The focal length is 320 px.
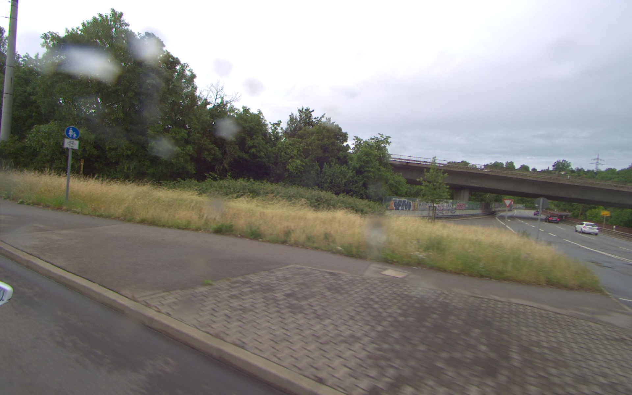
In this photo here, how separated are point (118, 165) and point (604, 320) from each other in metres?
26.4

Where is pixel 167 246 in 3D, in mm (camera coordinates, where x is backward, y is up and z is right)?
(-6978, -829, -3229)

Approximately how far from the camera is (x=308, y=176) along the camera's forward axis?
33434mm

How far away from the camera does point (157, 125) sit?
919 inches

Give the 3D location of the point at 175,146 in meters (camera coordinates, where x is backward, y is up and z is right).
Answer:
(-24.36, 4.32, -10.66)

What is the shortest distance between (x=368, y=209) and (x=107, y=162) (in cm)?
1955

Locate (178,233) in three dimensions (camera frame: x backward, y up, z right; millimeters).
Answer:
(-8957, -726, -3833)

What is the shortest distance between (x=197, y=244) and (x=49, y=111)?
73.7 feet

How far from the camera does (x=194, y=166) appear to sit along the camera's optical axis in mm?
24713

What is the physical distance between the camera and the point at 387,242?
10061 mm

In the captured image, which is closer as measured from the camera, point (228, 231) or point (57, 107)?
point (228, 231)

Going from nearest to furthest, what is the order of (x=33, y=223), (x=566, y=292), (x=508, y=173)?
(x=33, y=223) < (x=566, y=292) < (x=508, y=173)

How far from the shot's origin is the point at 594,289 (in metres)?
8.80

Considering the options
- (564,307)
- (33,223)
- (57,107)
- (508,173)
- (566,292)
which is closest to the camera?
(564,307)

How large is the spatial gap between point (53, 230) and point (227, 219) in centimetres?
441

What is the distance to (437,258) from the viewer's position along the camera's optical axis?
924 cm

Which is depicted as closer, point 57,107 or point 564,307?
point 564,307

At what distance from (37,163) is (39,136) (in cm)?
283

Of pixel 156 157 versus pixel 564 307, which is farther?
pixel 156 157

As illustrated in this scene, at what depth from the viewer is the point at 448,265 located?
8.92 meters

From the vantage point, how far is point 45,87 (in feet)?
70.6

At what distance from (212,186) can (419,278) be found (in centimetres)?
1751

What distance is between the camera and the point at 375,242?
32.0ft
